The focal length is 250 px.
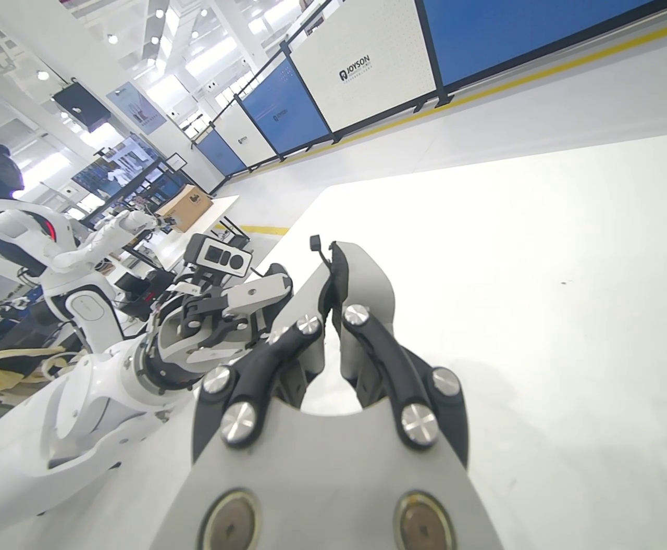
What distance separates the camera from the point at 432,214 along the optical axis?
0.393 m

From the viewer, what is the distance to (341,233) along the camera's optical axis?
1.656 ft

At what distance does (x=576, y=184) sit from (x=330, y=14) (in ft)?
9.468

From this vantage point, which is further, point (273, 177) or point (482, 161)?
point (273, 177)

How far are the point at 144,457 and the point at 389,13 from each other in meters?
3.647

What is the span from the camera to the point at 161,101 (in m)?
4.410

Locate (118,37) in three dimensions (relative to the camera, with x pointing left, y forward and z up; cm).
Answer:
(349.2, 361.1, 357.9)

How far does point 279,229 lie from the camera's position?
2269 millimetres

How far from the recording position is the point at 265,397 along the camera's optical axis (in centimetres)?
6.4

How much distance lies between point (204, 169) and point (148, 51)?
206.0 centimetres

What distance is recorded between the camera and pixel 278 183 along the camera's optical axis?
10.547 feet

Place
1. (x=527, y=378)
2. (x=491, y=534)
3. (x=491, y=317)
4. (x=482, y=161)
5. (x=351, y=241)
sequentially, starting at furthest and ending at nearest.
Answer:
(x=482, y=161) > (x=351, y=241) > (x=491, y=317) > (x=527, y=378) > (x=491, y=534)

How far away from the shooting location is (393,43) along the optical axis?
6.720 ft

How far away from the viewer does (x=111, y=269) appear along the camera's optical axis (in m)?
2.980

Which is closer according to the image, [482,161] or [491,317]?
[491,317]

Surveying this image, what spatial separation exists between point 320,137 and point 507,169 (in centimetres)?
330.6

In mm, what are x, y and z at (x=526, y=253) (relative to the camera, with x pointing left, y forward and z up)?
(-217, 273, 12)

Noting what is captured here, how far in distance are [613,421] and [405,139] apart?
229.2cm

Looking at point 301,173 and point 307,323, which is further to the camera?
point 301,173

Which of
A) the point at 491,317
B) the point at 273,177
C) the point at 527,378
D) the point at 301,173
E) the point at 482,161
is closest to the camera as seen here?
the point at 527,378

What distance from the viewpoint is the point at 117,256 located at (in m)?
2.943

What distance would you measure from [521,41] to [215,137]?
4504mm

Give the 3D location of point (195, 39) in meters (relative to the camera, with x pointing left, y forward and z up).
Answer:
(2.625, 4.246, 4.121)
